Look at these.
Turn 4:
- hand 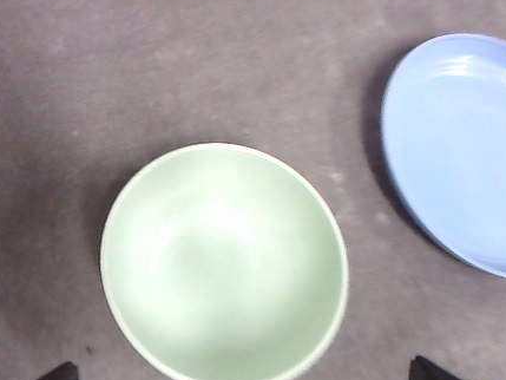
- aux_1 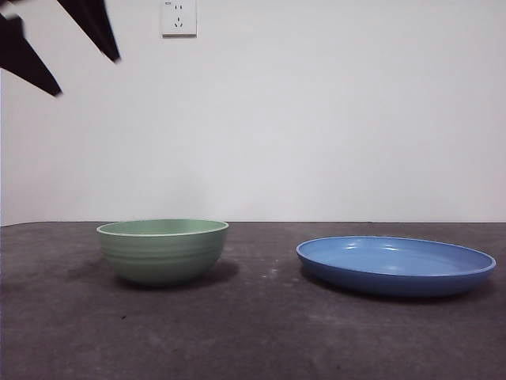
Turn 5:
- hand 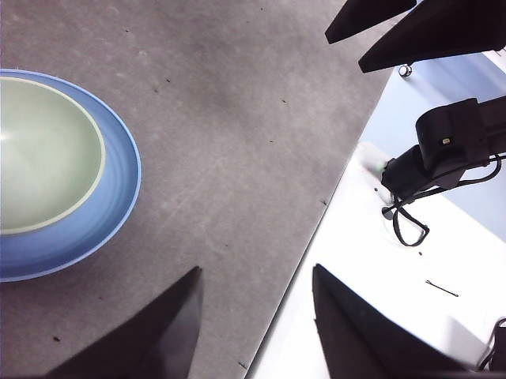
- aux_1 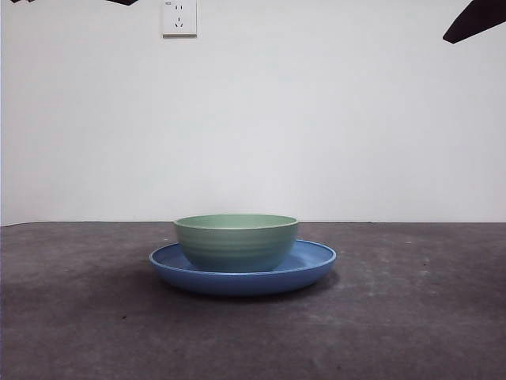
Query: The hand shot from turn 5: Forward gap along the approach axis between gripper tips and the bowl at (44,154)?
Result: 19.1 cm
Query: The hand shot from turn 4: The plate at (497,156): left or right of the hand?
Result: right
